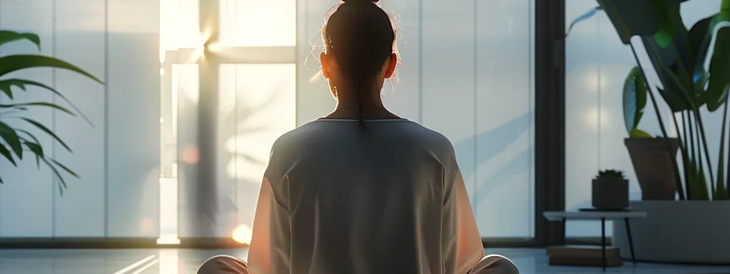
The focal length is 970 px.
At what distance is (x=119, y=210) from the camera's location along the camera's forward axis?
523 centimetres

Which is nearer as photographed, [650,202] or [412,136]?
[412,136]

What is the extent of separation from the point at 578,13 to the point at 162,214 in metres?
2.53

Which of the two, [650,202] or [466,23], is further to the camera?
[466,23]

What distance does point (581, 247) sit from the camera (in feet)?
14.1

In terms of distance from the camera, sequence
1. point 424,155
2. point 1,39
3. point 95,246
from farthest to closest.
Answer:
point 95,246
point 1,39
point 424,155

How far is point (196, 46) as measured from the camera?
17.3 ft

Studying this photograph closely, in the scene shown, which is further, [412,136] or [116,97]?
[116,97]

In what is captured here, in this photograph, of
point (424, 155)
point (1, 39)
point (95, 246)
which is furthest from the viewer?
point (95, 246)

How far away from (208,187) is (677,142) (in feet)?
7.96

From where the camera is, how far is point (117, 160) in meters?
5.23

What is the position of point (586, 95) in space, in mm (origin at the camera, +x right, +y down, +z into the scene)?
(1222, -226, 5351)

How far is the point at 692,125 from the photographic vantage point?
16.4ft

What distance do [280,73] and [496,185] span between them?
1.33m

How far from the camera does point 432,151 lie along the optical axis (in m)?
1.40

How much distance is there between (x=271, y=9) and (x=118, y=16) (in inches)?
32.6

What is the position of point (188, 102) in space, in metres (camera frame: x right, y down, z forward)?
(-0.96, -0.19, 5.26)

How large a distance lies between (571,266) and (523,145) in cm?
123

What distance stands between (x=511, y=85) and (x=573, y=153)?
0.51 m

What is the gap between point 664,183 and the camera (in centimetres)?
459

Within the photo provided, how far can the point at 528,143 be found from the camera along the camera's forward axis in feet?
17.5

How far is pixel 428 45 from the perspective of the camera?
5299mm

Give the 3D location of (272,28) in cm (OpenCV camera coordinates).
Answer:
(-50, -59, 529)
